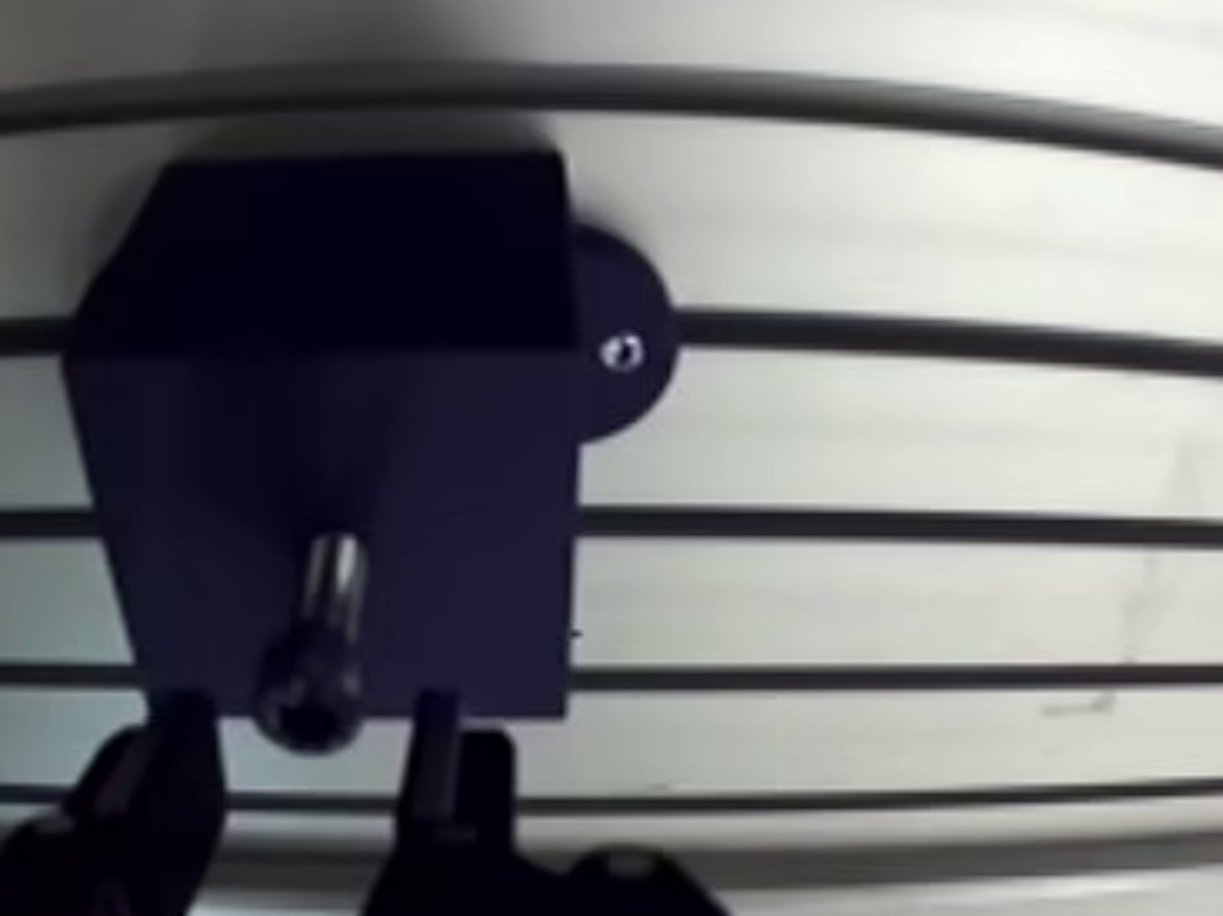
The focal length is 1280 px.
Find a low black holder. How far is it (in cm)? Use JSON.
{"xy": [364, 338], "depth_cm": 17.3}
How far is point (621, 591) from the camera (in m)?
0.296
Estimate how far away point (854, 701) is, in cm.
32.4
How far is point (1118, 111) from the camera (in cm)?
21.2
